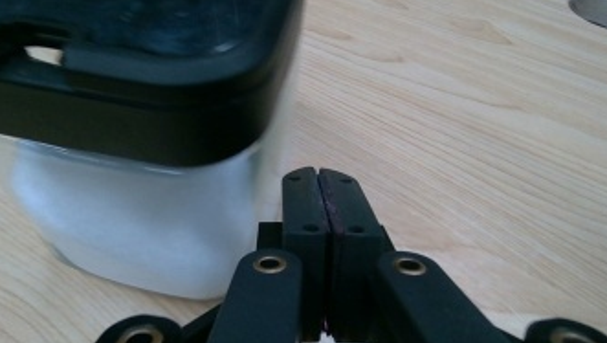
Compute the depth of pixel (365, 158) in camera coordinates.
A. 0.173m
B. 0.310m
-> A. 0.173m
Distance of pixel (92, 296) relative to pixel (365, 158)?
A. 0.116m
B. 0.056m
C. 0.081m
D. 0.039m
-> A. 0.116m
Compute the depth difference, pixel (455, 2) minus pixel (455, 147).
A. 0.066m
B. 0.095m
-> B. 0.095m
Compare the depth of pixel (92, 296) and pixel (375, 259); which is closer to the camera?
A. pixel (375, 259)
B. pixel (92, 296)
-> A. pixel (375, 259)
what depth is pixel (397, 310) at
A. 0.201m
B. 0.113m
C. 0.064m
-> C. 0.064m
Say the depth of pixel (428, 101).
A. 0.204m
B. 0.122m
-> A. 0.204m
